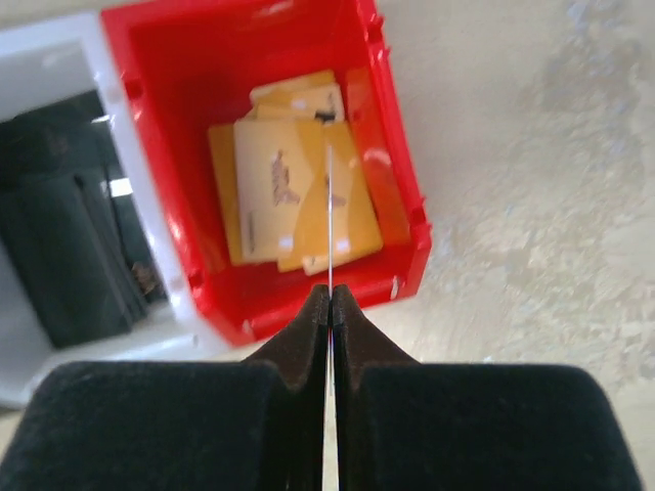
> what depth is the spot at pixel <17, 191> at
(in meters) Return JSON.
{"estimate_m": 0.227}
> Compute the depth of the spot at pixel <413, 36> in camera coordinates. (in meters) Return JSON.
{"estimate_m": 0.266}
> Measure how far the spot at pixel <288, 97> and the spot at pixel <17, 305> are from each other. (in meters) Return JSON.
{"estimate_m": 0.200}
